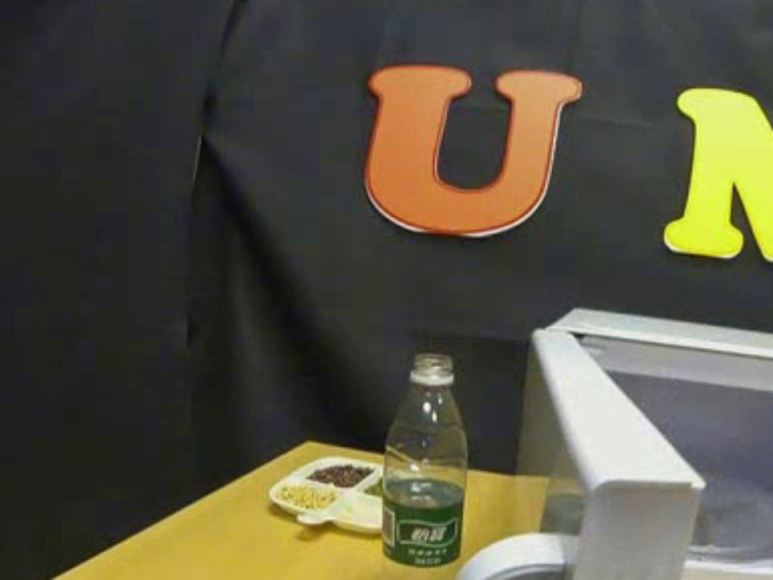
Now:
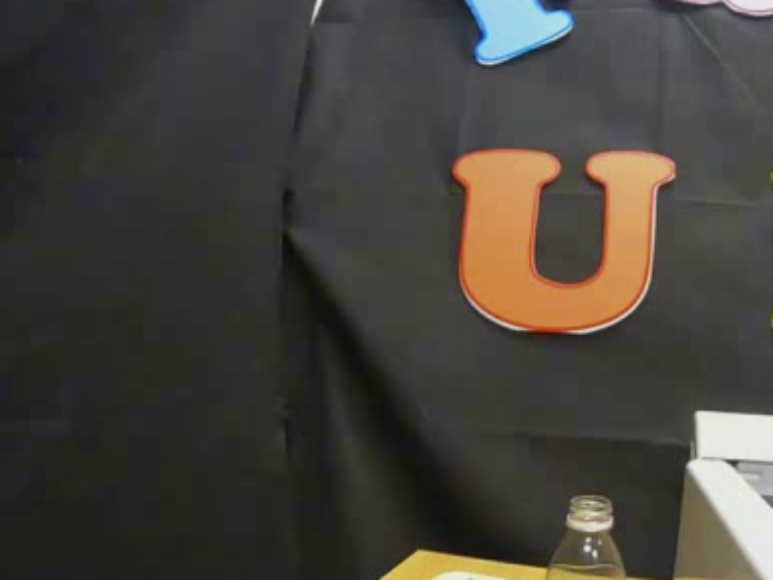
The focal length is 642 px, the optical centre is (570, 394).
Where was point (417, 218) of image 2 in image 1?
[331, 126]
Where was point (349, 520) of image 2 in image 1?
[244, 410]
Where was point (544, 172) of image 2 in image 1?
[455, 87]
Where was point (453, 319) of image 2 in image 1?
[356, 219]
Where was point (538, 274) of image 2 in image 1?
[440, 180]
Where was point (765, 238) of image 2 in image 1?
[665, 158]
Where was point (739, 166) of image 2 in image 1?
[646, 90]
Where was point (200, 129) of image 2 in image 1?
[135, 40]
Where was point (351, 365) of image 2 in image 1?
[255, 265]
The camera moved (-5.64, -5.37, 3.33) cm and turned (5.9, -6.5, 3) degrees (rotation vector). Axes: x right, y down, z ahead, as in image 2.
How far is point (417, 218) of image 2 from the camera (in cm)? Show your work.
Match in image 1: (331, 126)
Lens distortion: too large to triangulate
Estimated depth ≈ 83.6 cm
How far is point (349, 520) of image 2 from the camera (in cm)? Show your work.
Match in image 1: (244, 410)
Lens distortion: too large to triangulate
Estimated depth ≈ 86.0 cm
